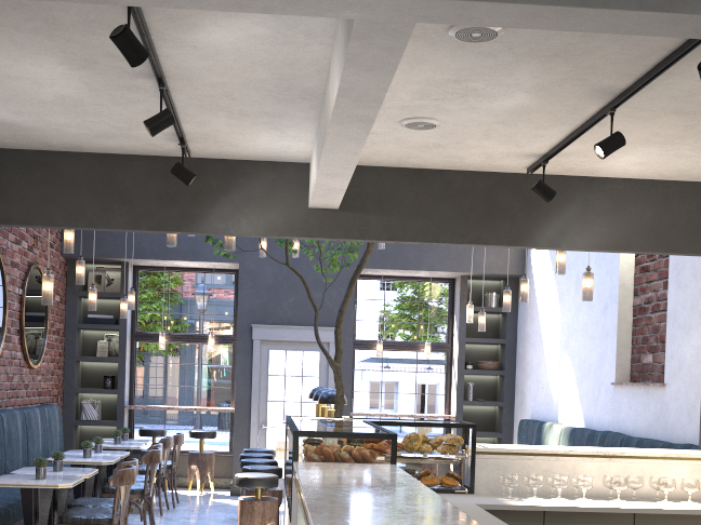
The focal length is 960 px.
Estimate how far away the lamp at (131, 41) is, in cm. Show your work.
Endpoints: (127, 7), (146, 60)
Real span ~ 21.1 cm
Apparent span = sqrt((146 - 127)**2 + (60 - 7)**2) = 56 px
Depth = focal length * real span / apparent span = 960 * 21.1 / 56 = 361.7 cm
